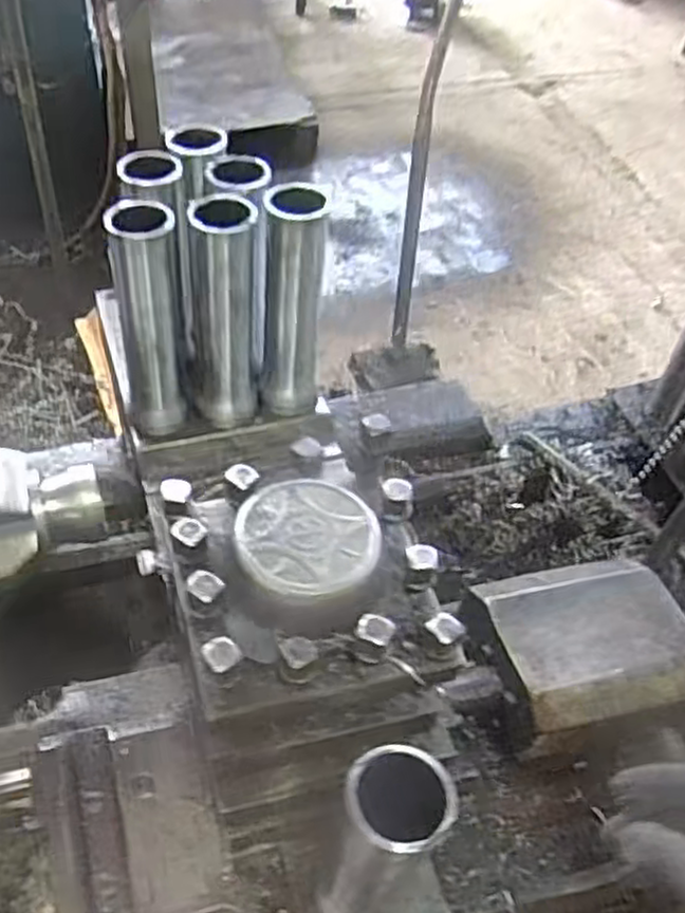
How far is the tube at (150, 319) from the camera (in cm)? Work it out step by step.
Opposite edges: (136, 198), (153, 439)
Actual size ≈ 19.9 cm
Size in pixels = √((153 - 136)² + (439 - 198)²) = 242 px
Focal length ≈ 780 px
Depth = focal length × actual size / size in pixels = 780 × 19.9 / 242 = 64.1 cm
